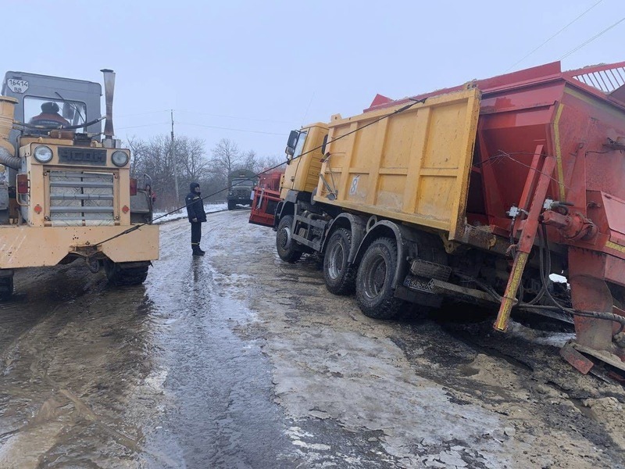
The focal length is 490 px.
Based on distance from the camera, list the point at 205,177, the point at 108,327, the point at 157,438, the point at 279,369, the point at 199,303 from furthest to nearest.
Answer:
the point at 205,177 > the point at 199,303 > the point at 108,327 > the point at 279,369 > the point at 157,438

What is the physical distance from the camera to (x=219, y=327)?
5414mm

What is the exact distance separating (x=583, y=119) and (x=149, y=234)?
215 inches

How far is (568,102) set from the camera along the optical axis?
4.63 meters

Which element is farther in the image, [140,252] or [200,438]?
[140,252]

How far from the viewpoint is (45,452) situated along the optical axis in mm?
2881

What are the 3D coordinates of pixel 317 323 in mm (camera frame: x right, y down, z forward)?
(60, 1041, 5711)

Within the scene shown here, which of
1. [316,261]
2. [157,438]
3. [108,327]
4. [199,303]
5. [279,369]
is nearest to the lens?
[157,438]

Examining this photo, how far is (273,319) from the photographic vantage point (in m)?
5.74

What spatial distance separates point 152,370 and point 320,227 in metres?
4.90

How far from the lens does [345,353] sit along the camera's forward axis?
470 centimetres

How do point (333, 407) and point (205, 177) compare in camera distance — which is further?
point (205, 177)

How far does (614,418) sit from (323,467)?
2.32 meters

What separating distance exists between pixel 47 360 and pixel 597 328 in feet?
16.5

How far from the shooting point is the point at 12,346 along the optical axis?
15.5ft

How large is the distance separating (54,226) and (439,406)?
5115 millimetres

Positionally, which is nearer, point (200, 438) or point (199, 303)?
point (200, 438)

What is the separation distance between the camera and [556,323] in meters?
5.91

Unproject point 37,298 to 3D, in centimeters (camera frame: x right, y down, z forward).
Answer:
(-376, 87, 664)

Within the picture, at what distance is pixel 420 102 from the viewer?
19.6 feet

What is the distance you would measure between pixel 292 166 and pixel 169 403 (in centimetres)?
756

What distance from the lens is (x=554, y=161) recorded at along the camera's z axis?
4.60 meters

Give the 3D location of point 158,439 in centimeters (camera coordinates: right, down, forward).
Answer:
(-97, 129, 306)
